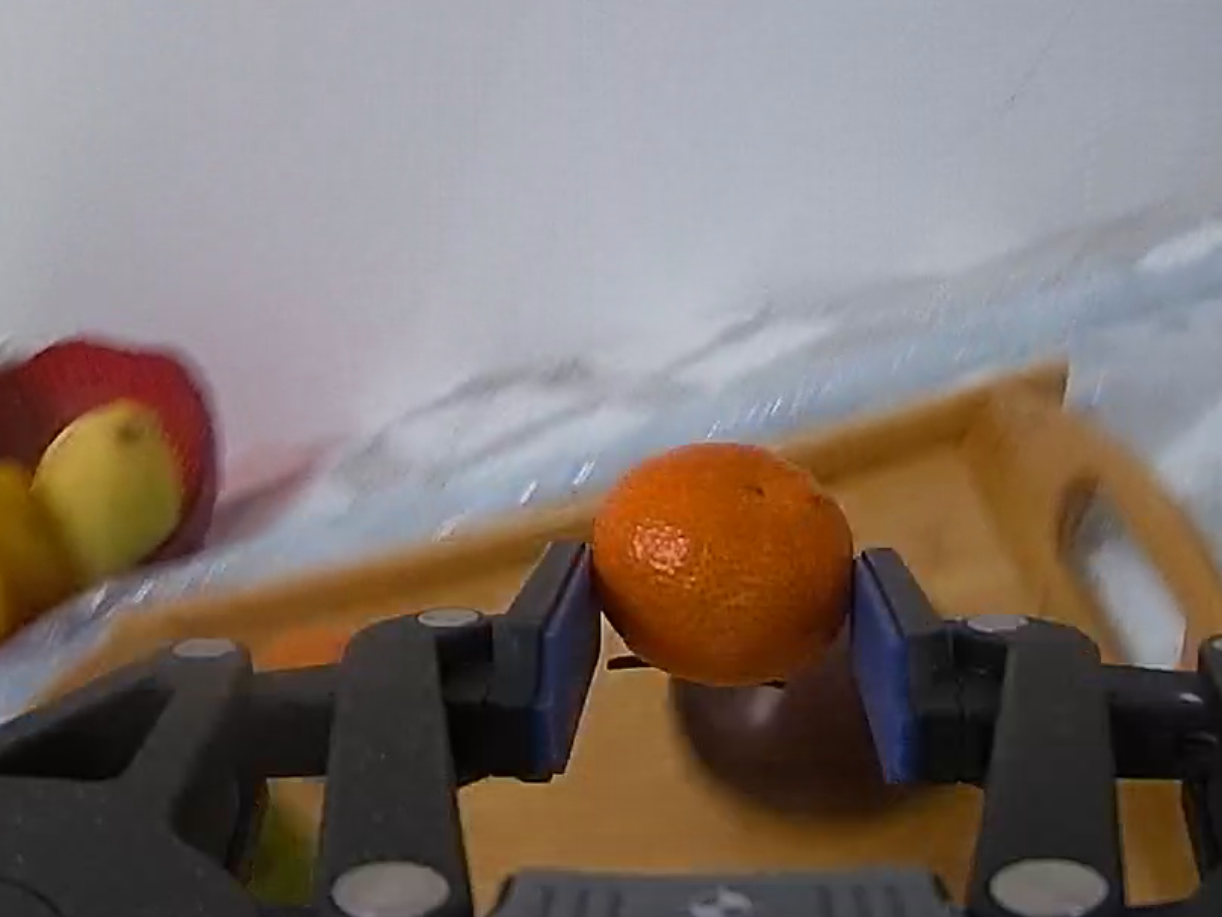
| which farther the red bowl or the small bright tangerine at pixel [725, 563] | The red bowl. |
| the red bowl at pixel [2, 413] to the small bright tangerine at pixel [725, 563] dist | 60.4 cm. |
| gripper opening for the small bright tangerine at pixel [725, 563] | 3.2 cm. |
